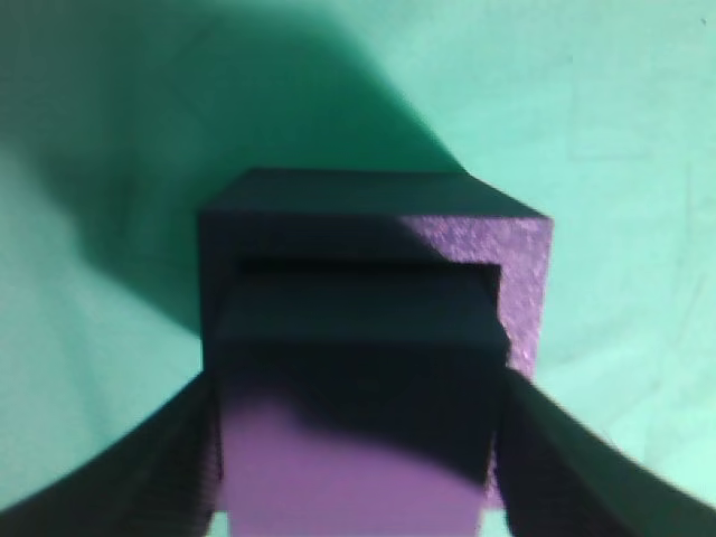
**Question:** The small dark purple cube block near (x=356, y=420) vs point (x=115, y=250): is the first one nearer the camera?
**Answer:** yes

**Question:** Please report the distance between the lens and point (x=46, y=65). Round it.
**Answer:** 19 centimetres

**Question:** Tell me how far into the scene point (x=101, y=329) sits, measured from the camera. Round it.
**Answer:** 22 centimetres

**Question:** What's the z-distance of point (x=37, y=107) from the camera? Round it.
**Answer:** 20 centimetres

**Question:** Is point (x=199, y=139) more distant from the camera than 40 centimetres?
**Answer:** no

